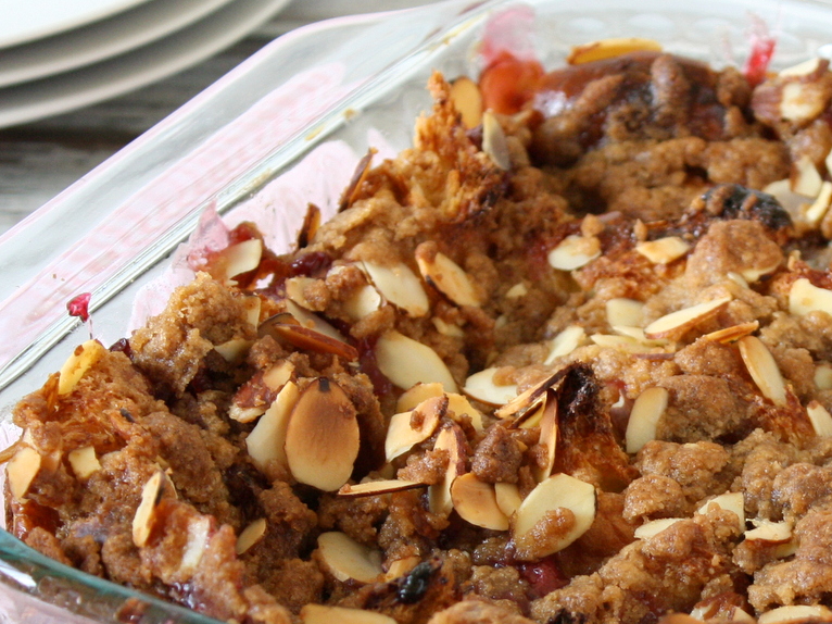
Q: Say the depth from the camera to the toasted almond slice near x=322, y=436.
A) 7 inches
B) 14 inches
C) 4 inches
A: B
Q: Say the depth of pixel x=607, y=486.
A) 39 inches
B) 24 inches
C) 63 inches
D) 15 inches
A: D
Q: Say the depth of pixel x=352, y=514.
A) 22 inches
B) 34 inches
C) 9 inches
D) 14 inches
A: D
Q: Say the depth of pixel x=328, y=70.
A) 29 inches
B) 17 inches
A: B
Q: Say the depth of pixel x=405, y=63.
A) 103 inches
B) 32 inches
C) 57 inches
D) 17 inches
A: D
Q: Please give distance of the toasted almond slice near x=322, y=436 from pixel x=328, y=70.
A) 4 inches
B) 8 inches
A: A
